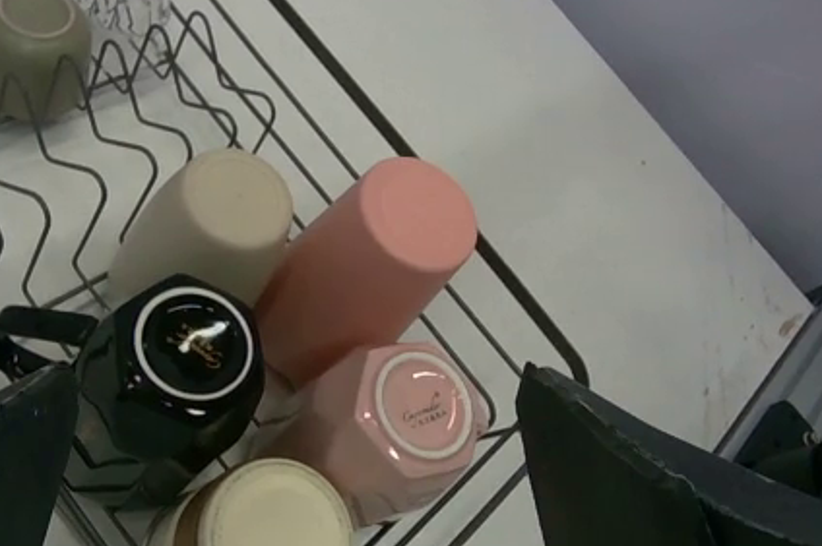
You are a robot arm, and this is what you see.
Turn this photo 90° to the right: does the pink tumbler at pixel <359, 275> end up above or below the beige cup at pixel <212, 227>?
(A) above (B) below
B

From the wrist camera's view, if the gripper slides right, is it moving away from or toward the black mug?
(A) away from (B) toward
A

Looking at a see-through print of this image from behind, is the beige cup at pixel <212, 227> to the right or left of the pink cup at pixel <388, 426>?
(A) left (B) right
B

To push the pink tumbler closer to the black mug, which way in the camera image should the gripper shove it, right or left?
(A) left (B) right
A

